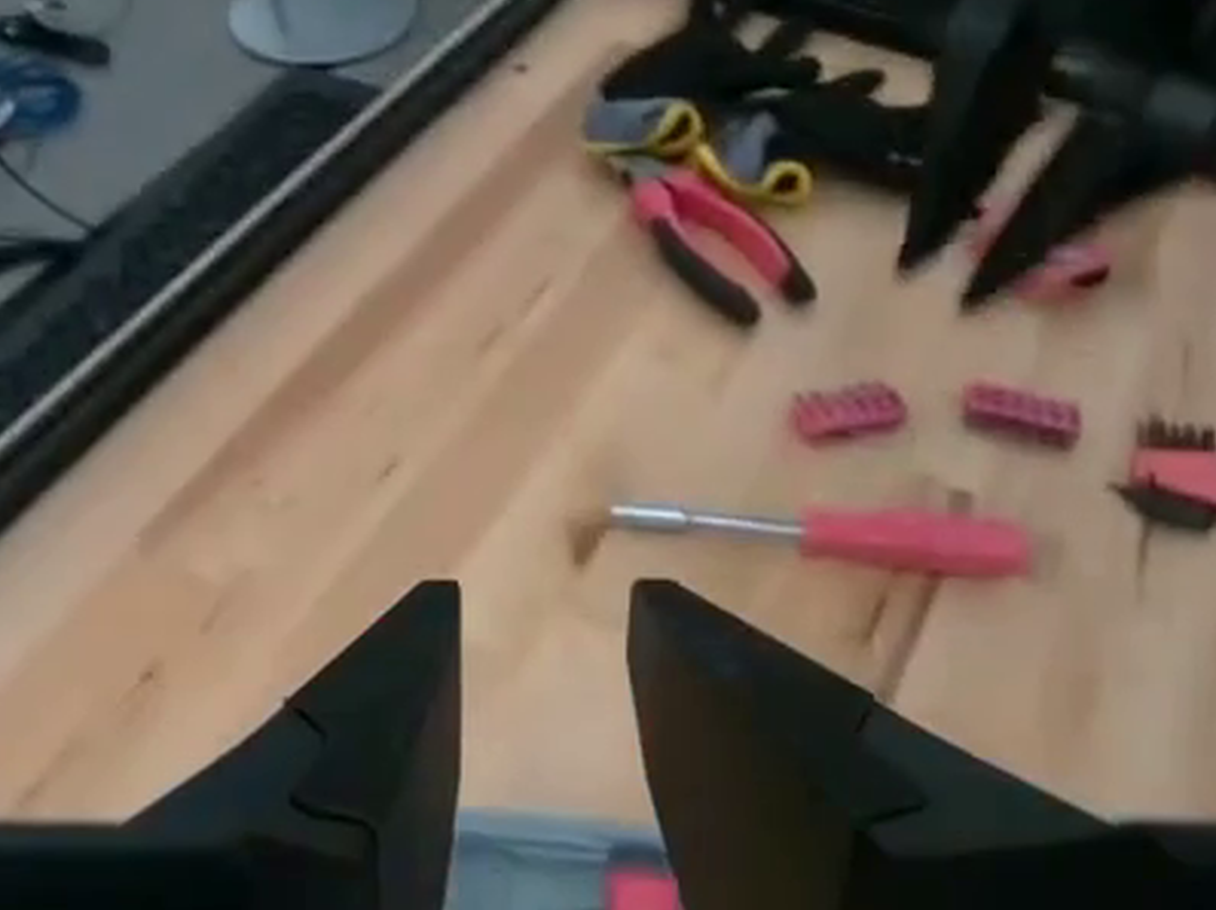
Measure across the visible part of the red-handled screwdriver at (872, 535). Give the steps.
Physical size ≈ 17.0 cm
Endpoints: (611, 506), (1030, 553)
Size in the image = √((1030 − 611)² + (553 − 506)²) = 422 px
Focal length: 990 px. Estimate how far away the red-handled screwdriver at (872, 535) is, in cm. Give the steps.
Depth = focal length × physical size ÷ size in the image = 990 × 17.0 ÷ 422 = 39.9 cm
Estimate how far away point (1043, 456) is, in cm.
45.1
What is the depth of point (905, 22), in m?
0.634
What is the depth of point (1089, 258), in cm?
50.6
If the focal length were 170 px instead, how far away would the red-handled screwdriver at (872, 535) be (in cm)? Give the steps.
Depth = focal length × physical size ÷ size in the image = 170 × 17.0 ÷ 422 = 6.8 cm
